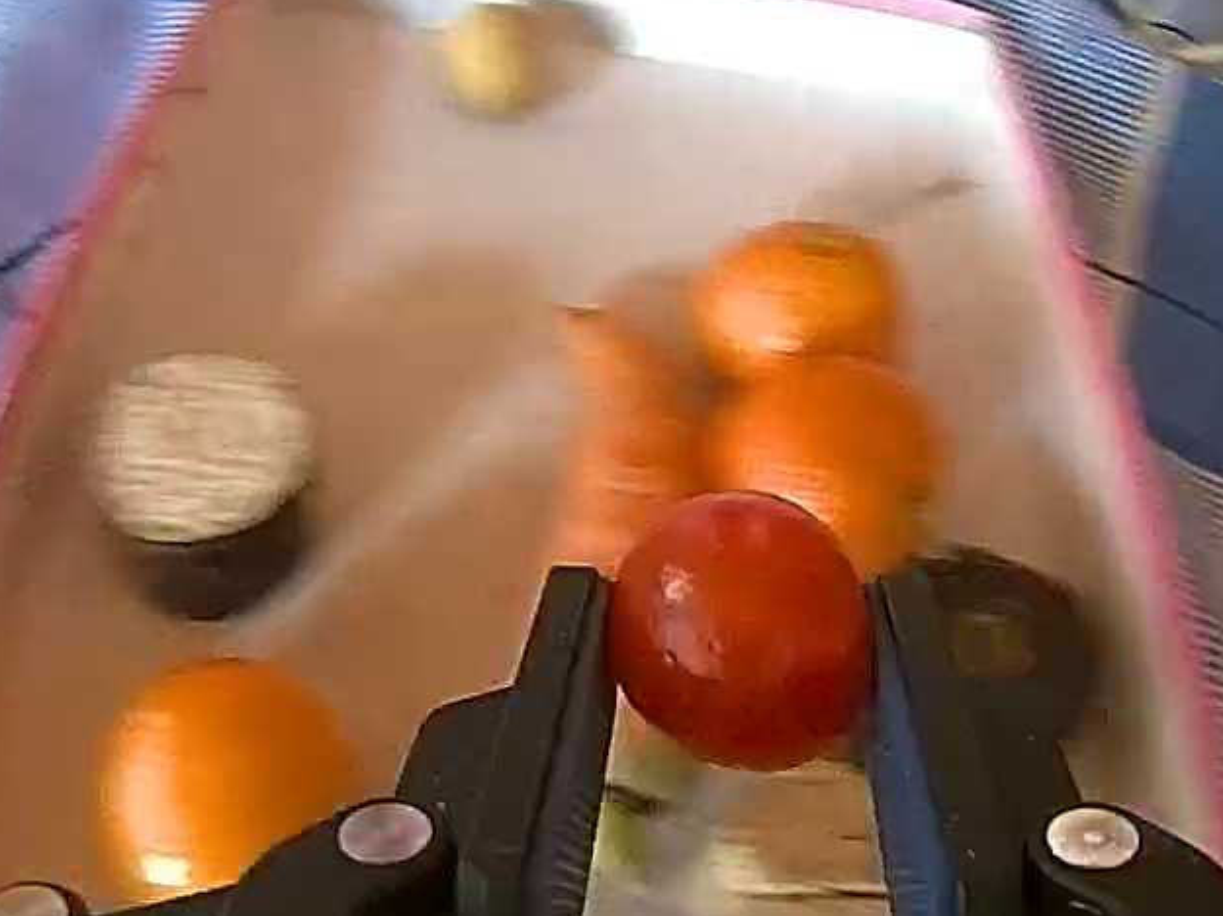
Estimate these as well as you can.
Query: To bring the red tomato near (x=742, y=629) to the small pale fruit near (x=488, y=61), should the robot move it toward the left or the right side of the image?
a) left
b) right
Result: a
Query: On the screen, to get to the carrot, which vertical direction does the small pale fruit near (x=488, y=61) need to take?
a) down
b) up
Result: a
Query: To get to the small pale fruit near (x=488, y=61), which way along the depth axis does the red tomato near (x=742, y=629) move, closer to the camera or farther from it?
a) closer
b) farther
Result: b
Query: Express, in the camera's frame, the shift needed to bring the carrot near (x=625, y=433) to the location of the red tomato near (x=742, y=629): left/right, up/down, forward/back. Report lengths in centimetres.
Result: 2 cm to the right; 1 cm down; 9 cm back
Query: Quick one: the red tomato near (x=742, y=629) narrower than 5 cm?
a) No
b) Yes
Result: b
